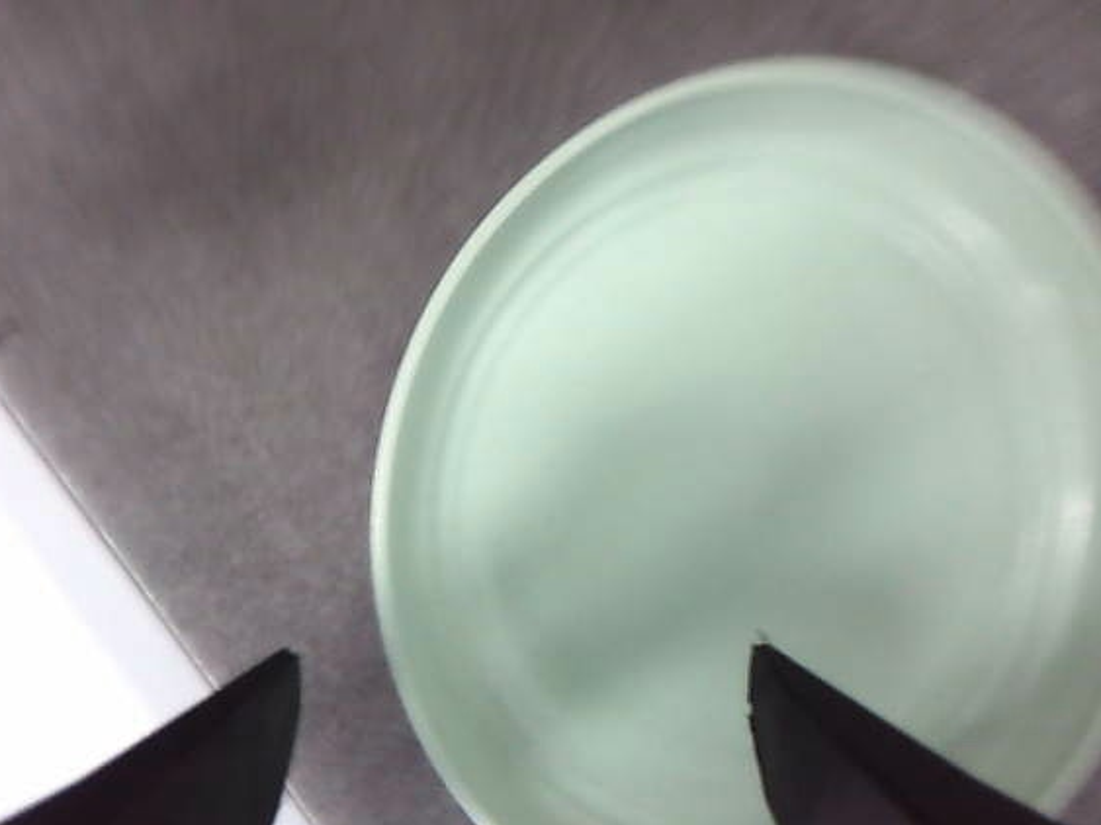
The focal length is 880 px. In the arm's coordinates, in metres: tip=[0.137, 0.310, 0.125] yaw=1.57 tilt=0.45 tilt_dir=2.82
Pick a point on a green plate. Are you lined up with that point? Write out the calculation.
Green plate: at (775, 366)
Going straight down, the gripper lands at: (470, 610)
Error right in the picture ≈ 0.079 m
Error up in the picture ≈ 0.062 m
Picture right, in the arm's axes = (cos(yaw), sin(yaw)) = (cos(1.57), sin(1.57)) = (0.001, 1.000)
Picture up, in the arm's axes = (-sin(yaw), cos(yaw)) = (-1.000, 0.001)
Move = error right × picture right + error up × picture up = 0.079 × (0.001, 1.000) + 0.062 × (-1.000, 0.001) = (-0.062, 0.079) m
New position = tip + move = (0.137, 0.310) + (-0.062, 0.079) = (0.075, 0.389) m
Length of the move = √((-0.062)² + 0.079²) = 0.100 m
Lined up (within 0.02 m)? 0.100 ≥ 0.02, so no
